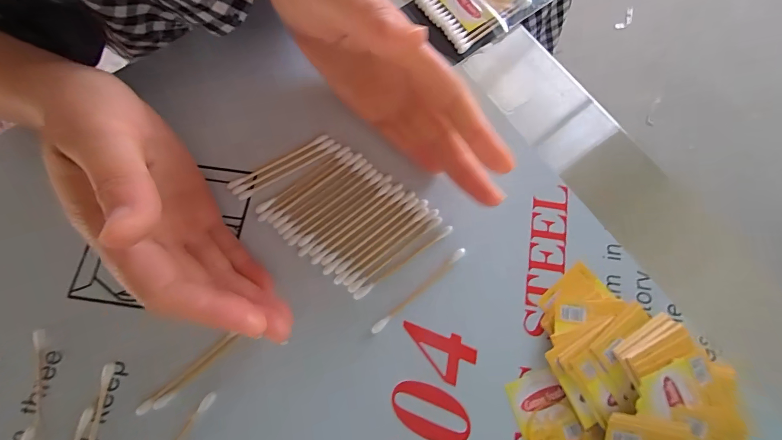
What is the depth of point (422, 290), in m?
0.194
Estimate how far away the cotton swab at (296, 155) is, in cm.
21.3
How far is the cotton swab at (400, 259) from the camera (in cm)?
19.9
